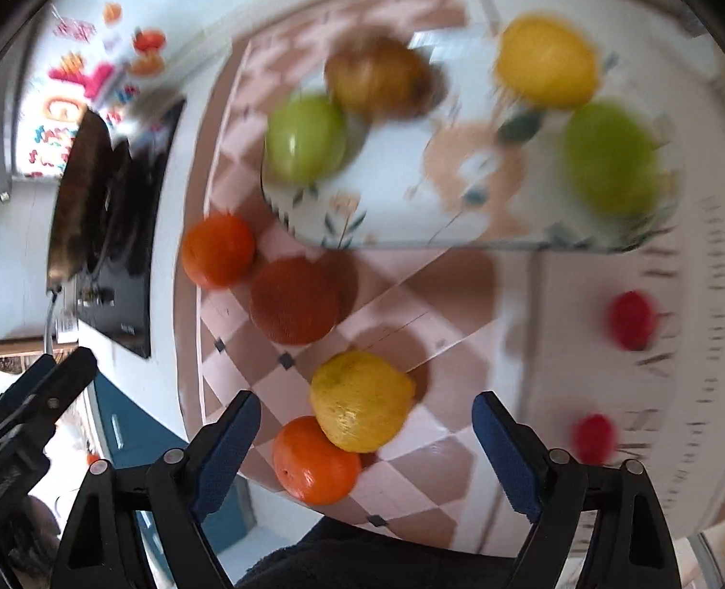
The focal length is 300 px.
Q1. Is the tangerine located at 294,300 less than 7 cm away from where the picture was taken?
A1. no

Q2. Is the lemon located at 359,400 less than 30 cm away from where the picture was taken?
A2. yes

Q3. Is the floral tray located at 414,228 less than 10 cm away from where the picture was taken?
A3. no

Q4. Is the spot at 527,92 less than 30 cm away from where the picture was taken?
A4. yes

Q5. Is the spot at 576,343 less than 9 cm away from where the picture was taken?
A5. no

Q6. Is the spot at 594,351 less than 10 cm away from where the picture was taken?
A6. no

